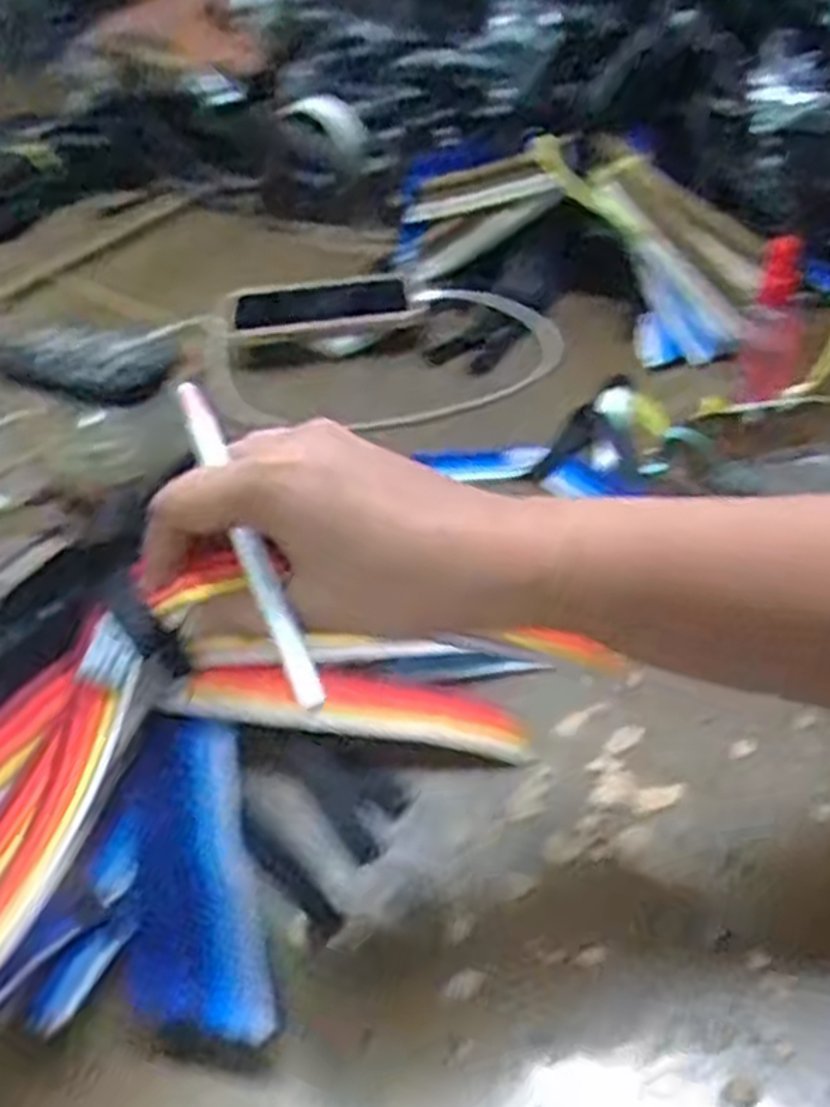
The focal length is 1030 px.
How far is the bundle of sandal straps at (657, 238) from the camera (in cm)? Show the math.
Edges: (414, 183), (750, 308)
Real span parallel to the image plane ≈ 27.6 cm
Span in the image = sqrt((750 - 414)^2 + (308 - 183)^2) = 358 px
Depth = focal length * real span / span in the image = 1030 * 27.6 / 358 = 79.4 cm
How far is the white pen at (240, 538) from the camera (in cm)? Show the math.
Edges: (182, 381), (316, 709)
Real span parallel to the image plane ≈ 11.5 cm
Span in the image = sqrt((316 - 182)^2 + (709 - 381)^2) = 354 px
Depth = focal length * real span / span in the image = 1030 * 11.5 / 354 = 33.5 cm
